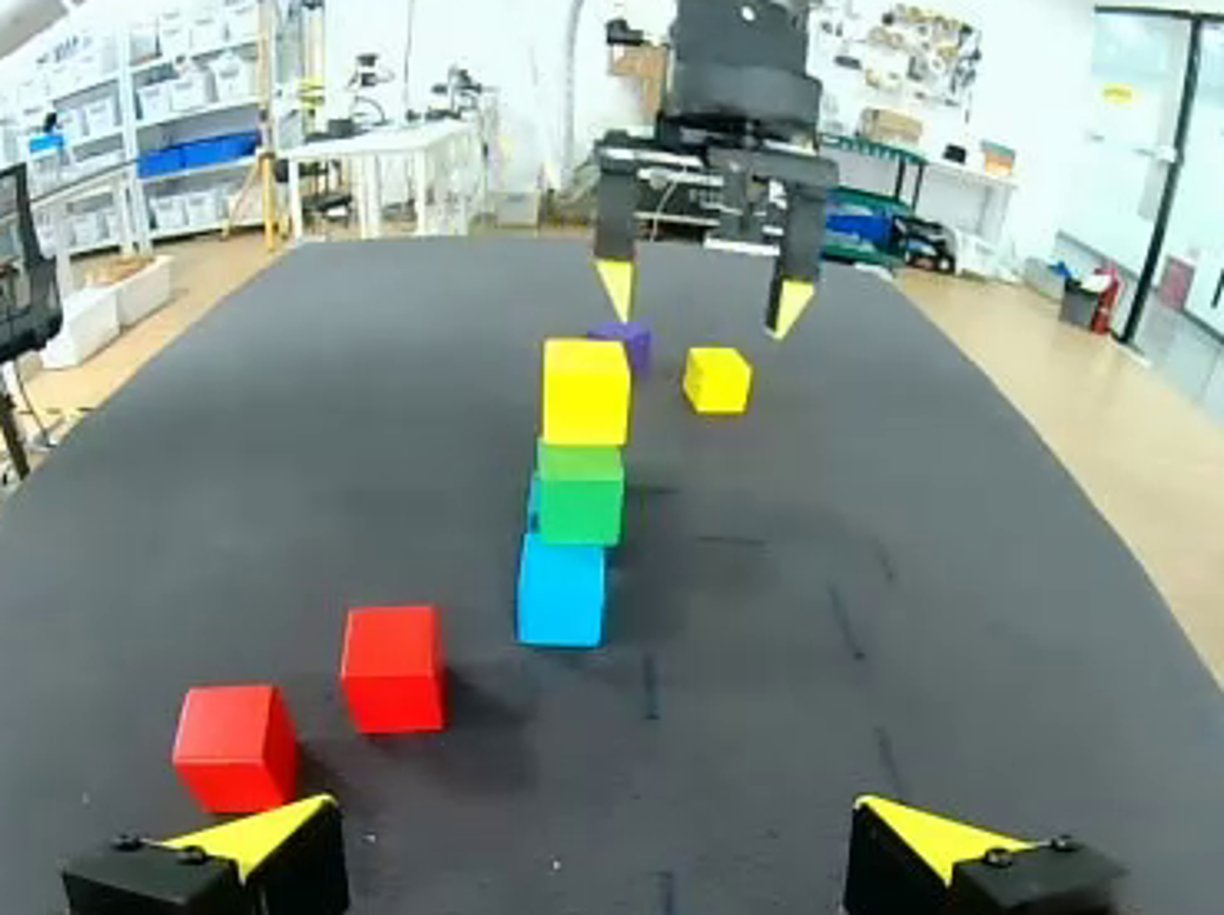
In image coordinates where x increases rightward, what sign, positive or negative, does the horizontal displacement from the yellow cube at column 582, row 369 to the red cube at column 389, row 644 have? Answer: negative
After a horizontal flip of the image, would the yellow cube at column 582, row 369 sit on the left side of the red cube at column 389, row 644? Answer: yes
